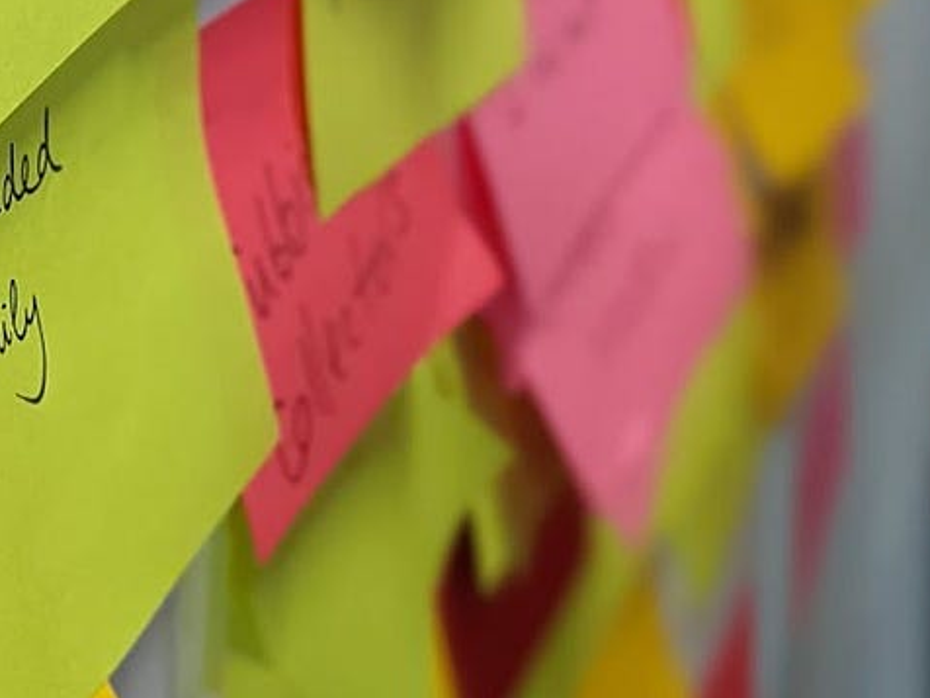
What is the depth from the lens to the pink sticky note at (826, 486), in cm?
101.1
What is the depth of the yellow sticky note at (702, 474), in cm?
77.8
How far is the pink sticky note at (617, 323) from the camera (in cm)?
62.2
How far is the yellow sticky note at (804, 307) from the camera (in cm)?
92.5
